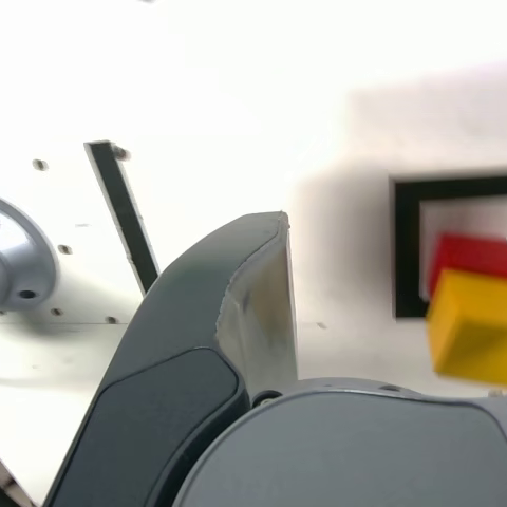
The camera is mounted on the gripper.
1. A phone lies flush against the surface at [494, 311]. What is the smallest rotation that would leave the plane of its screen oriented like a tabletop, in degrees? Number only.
89
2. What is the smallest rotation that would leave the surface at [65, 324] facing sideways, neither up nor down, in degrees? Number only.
90
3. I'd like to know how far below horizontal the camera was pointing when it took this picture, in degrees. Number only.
57
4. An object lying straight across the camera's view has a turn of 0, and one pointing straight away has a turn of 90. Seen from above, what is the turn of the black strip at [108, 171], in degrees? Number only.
78
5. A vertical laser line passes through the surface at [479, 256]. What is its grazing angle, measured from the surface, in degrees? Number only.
1
